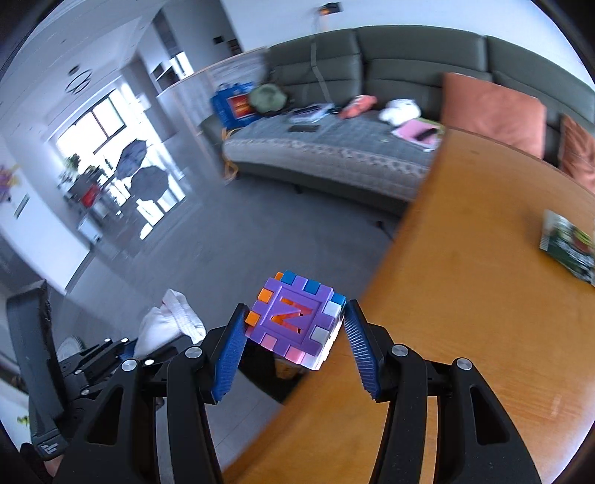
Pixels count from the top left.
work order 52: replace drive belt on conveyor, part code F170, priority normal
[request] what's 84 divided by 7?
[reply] 12
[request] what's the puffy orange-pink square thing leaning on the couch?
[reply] it's a cushion.
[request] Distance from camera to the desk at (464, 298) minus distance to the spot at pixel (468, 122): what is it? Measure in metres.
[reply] -0.51 metres
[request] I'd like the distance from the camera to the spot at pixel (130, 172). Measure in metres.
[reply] 3.24 metres
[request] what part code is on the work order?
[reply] F170
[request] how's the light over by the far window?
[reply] it's very bright there, with the window area looking washed out.
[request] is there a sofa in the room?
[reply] yes, there is
